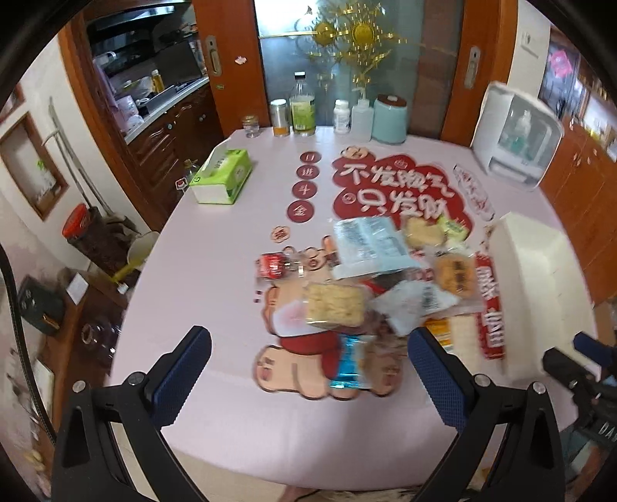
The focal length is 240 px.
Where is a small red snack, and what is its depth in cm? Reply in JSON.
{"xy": [273, 263], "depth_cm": 36.1}
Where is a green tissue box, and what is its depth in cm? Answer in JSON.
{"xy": [219, 180], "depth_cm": 43.9}
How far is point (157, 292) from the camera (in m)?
0.378
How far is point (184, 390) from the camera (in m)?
0.077
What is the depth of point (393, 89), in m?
0.561
